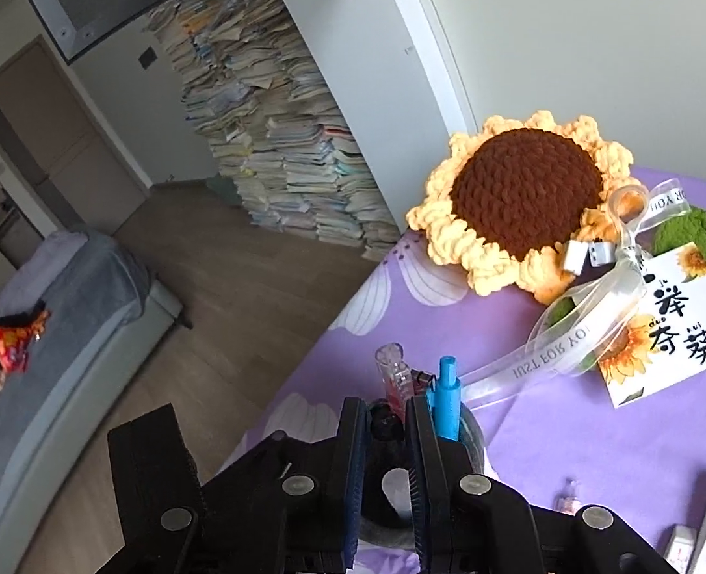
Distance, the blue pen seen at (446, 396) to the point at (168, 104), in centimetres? 254.8 centimetres.
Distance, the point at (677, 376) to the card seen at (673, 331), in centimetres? 3.1 centimetres.
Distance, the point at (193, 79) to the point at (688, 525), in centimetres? 150.8 centimetres.
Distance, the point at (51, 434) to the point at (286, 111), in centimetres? 136.4 centimetres.
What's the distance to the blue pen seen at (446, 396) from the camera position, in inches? 5.5 inches.
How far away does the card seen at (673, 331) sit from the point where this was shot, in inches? 7.6 inches.
